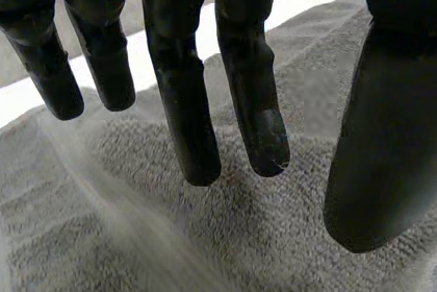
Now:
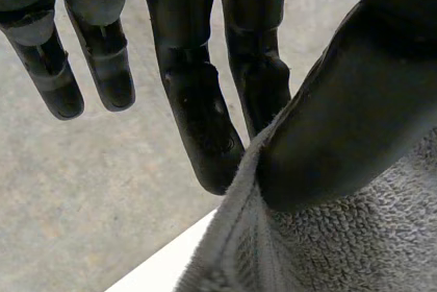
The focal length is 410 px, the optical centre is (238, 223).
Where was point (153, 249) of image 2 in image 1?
out of view
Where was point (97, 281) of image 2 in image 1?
out of view
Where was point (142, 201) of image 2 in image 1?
out of view
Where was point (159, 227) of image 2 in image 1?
out of view
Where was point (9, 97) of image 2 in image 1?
out of view
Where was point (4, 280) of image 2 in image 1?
out of view
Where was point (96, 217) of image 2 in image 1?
out of view
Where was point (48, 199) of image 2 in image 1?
out of view
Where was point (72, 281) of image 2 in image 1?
out of view
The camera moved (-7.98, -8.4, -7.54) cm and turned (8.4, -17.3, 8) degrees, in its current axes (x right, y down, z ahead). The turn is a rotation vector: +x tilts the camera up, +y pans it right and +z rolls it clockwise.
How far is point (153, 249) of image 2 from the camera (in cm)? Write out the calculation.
Same point in image 1: out of view, so can't triangulate
Depth: about 79.7 cm
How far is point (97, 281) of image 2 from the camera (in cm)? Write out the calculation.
Same point in image 1: out of view, so can't triangulate
Depth: about 76.2 cm
